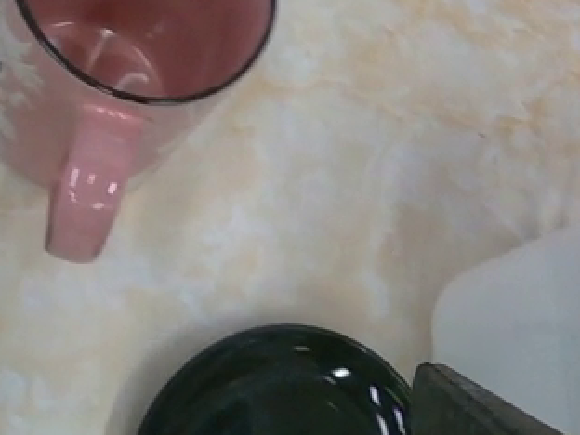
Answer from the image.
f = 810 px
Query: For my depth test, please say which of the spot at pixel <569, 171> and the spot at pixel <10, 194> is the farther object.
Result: the spot at pixel <569, 171>
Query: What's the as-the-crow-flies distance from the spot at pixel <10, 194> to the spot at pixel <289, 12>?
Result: 0.170 meters
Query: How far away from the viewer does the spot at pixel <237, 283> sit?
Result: 0.366 meters
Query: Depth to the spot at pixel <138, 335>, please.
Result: 0.341 meters
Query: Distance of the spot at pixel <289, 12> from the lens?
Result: 0.413 meters
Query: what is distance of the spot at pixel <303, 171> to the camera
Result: 0.395 meters
